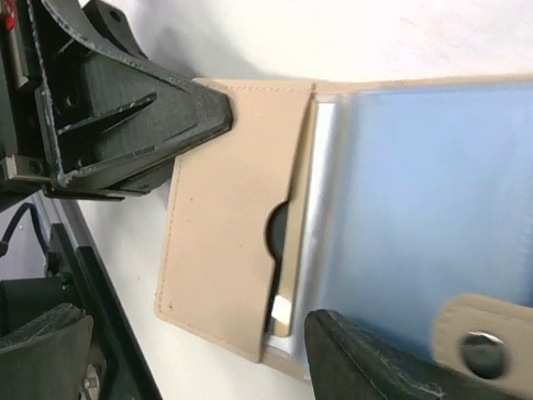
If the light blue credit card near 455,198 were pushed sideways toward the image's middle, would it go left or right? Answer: left
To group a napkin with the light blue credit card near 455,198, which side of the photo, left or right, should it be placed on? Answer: right
